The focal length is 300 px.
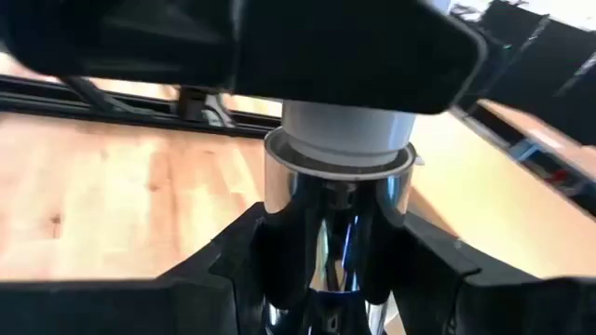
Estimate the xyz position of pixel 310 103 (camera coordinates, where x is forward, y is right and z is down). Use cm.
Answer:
(7.1, 0.3, -1.5)

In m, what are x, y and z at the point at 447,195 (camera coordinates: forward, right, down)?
(0.647, 0.327, 0.062)

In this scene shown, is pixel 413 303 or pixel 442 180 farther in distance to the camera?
pixel 442 180

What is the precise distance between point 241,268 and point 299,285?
1.16 inches

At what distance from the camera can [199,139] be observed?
574 mm

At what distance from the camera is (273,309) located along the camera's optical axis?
9.3 cm

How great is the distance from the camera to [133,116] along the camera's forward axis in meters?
0.520

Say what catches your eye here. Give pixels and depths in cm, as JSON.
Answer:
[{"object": "round silver socket", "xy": [337, 201], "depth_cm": 7.5}]

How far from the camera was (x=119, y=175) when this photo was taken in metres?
0.431

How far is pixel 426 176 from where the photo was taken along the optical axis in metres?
0.683

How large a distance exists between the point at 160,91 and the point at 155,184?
0.273 m

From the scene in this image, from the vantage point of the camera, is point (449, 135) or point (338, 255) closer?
point (338, 255)

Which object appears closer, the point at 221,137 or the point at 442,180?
the point at 221,137

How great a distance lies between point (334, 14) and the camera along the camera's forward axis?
0.049 metres

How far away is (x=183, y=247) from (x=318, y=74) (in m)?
0.379

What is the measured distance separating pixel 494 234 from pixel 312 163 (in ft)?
2.185

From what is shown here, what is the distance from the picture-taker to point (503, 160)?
3.511 feet

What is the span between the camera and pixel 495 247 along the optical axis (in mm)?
557
